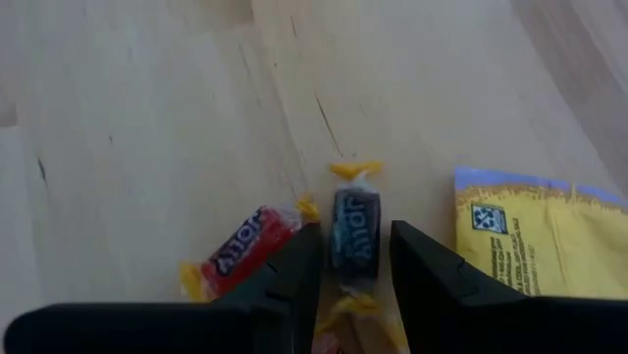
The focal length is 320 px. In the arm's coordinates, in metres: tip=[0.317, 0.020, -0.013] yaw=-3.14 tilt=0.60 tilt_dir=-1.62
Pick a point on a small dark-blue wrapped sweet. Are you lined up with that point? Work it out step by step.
Small dark-blue wrapped sweet: at (355, 234)
Where the gripper would land, going straight down: (347, 233)
Error right in the image ≈ 0.002 m
Error up in the image ≈ -0.001 m
Image right, in the arm's axes = (cos(yaw), sin(yaw)) = (cos(-3.14), sin(-3.14)) = (-1.000, -0.002)
Image up, in the arm's axes = (-sin(yaw), cos(yaw)) = (0.002, -1.000)
Move = error right * image right + error up * image up = 0.002 * (-1.000, -0.002) + (-0.001) * (0.002, -1.000) = (-0.002, 0.001) m
Goal = tip + move = (0.317, 0.020) + (-0.002, 0.001) = (0.315, 0.021) m
Length of the move = sqrt((-0.002)^2 + 0.001^2) = 0.002 m
Lined up (within 0.02 m)? 0.002 < 0.02, so yes
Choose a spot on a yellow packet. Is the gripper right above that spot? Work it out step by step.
Yellow packet: at (535, 236)
Where the gripper would land, going straight down: (347, 233)
Error right in the image ≈ 0.060 m
Error up in the image ≈ -0.001 m
Image right, in the arm's axes = (cos(yaw), sin(yaw)) = (cos(-3.14), sin(-3.14)) = (-1.000, -0.002)
Image up, in the arm's axes = (-sin(yaw), cos(yaw)) = (0.002, -1.000)
Move = error right * image right + error up * image up = 0.060 * (-1.000, -0.002) + (-0.001) * (0.002, -1.000) = (-0.060, 0.001) m
Goal = tip + move = (0.317, 0.020) + (-0.060, 0.001) = (0.257, 0.021) m
Length of the move = sqrt((-0.060)^2 + 0.001^2) = 0.060 m
Lined up (within 0.02 m)? 0.060 >= 0.02, so no
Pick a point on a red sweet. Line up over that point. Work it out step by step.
Red sweet: at (240, 253)
Where the gripper would land, going straight down: (347, 233)
Error right in the image ≈ -0.034 m
Error up in the image ≈ -0.007 m
Image right, in the arm's axes = (cos(yaw), sin(yaw)) = (cos(-3.14), sin(-3.14)) = (-1.000, -0.002)
Image up, in the arm's axes = (-sin(yaw), cos(yaw)) = (0.002, -1.000)
Move = error right * image right + error up * image up = -0.034 * (-1.000, -0.002) + (-0.007) * (0.002, -1.000) = (0.034, 0.007) m
Goal = tip + move = (0.317, 0.020) + (0.034, 0.007) = (0.351, 0.027) m
Length of the move = sqrt(0.034^2 + 0.007^2) = 0.035 m
Lined up to begin with (within 0.02 m)? 0.035 >= 0.02, so no
